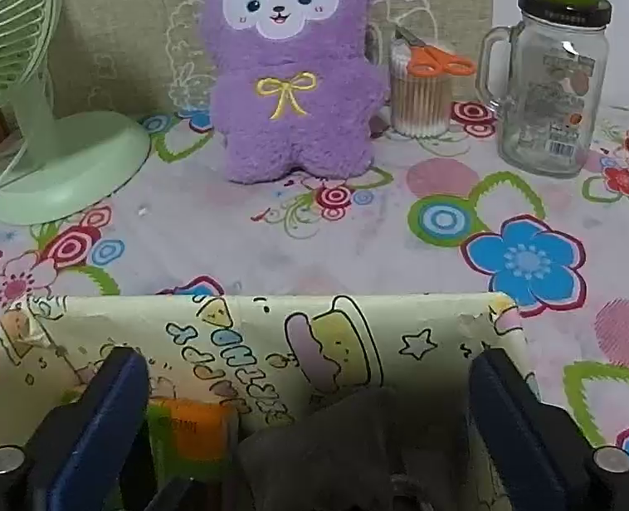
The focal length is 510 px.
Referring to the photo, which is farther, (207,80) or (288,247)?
(207,80)

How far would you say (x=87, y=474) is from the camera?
0.259ft

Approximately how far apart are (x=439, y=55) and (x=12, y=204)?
37.9 centimetres

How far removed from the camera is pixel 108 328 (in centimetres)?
18.4

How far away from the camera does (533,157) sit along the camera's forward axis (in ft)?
1.203

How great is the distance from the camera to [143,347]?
0.188 meters

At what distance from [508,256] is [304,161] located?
16.6cm

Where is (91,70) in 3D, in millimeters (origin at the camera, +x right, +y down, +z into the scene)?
(-239, -196, 485)

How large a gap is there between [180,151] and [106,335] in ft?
0.971

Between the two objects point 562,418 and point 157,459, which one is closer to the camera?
point 562,418

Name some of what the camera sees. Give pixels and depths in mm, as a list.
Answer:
- purple plush toy [287,51]: 348 mm
- pale yellow cartoon-print box [261,326]: 178 mm
- grey soft pouch [343,484]: 147 mm
- green tissue pack [186,436]: 182 mm

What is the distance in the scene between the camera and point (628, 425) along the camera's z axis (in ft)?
0.710

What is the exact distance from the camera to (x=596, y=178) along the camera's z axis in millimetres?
367

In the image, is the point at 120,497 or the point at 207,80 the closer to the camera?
the point at 120,497

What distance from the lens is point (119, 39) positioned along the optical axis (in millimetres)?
461

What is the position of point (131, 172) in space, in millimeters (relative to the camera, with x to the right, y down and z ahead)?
(-160, -71, 423)

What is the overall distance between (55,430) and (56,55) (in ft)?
1.698

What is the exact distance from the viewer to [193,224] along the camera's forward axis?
369 mm
